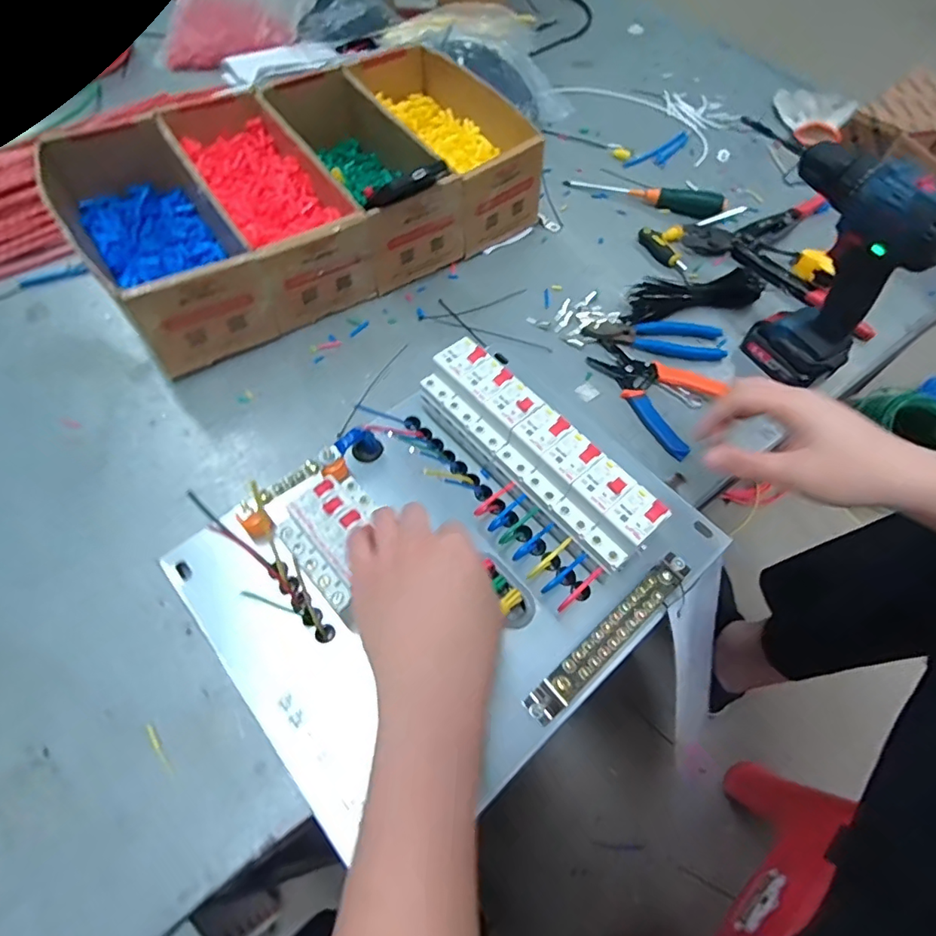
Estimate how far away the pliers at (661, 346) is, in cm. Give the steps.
Edge pixels: (581, 334), (727, 350)
Physical span across the line of sight ≈ 17.3 cm
Apparent span = √((727 − 581)² + (350 − 334)²) = 147 px
Focal length ≈ 520 px
Depth = focal length × physical span / apparent span = 520 × 17.3 / 147 = 61.2 cm
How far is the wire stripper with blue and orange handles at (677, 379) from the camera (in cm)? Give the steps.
Edge pixels: (597, 341), (684, 459)
Physical span across the line of sight ≈ 16.3 cm
Apparent span = √((684 − 597)² + (459 − 341)²) = 147 px
Depth = focal length × physical span / apparent span = 520 × 16.3 / 147 = 57.7 cm
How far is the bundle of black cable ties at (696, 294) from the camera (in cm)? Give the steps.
Edge pixels: (627, 304), (764, 285)
Physical span across the line of sight ≈ 17.1 cm
Apparent span = √((764 − 627)² + (304 − 285)²) = 138 px
Depth = focal length × physical span / apparent span = 520 × 17.1 / 138 = 64.4 cm
